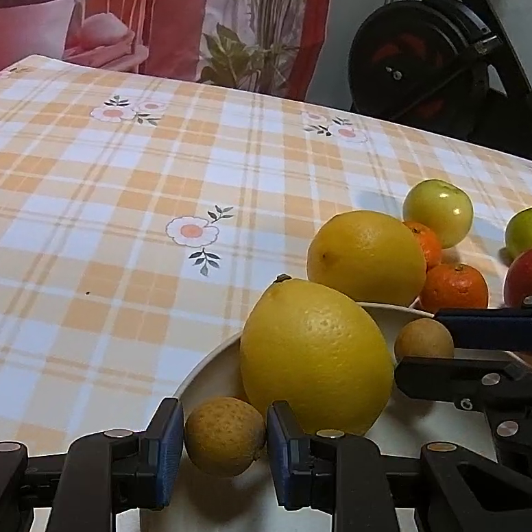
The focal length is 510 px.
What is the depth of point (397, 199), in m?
0.372
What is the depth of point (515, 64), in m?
1.075
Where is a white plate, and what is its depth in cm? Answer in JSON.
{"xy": [296, 525], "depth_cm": 16.9}
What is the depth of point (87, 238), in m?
0.283
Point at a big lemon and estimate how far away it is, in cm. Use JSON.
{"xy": [316, 354], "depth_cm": 16.7}
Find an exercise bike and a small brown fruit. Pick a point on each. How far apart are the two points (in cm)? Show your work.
Exercise bike: pixel (508, 53), depth ≈ 108.2 cm
Small brown fruit: pixel (223, 437), depth ≈ 14.7 cm
Offset in the image plane ≈ 100.0 cm
Depth offset = 108.2 - 14.7 = 93.5 cm
Straight-line distance = √(offset in the image plane² + depth offset²) = √(100.0² + 93.5²) = 136.9 cm
